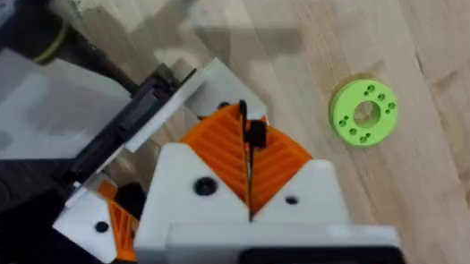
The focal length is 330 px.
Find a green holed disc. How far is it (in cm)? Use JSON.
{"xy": [363, 132], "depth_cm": 42.8}
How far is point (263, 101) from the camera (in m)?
0.427
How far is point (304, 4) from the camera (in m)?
0.406
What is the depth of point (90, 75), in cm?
18.5
